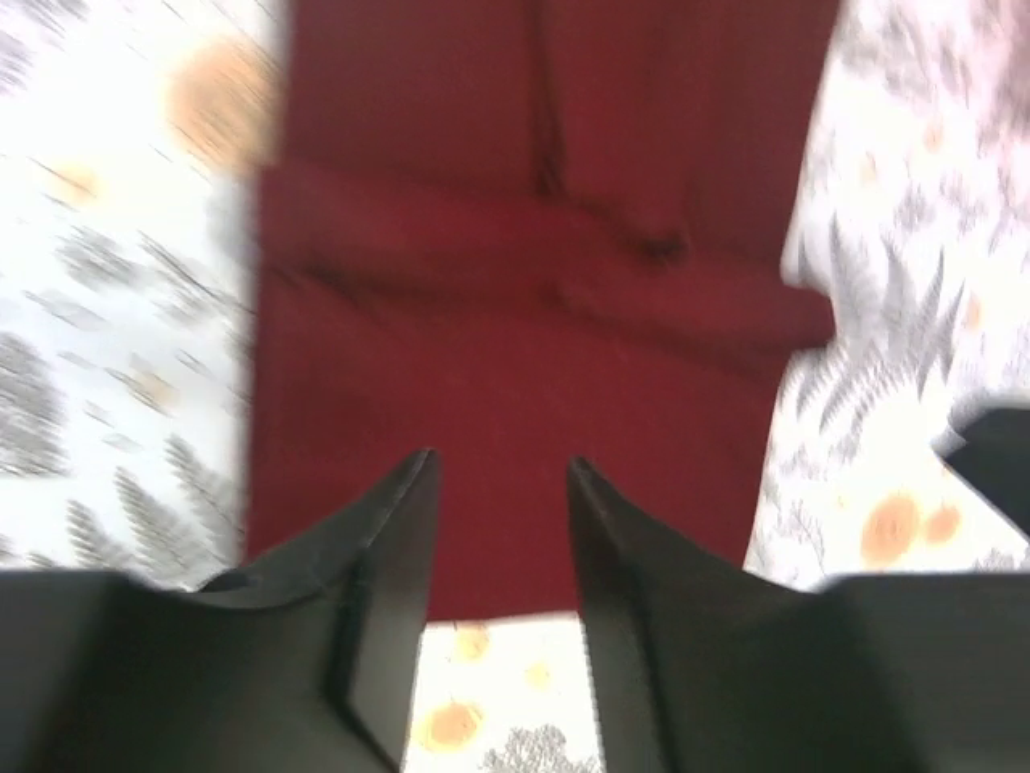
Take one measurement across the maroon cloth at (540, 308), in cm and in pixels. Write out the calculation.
True size ≈ 22.6 cm
Endpoints: (259, 304), (831, 313)
Size in the image = √((831 - 259)² + (313 - 304)²) = 572 px
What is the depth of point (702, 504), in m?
0.282
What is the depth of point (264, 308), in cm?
20.9
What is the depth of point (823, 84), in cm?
26.7
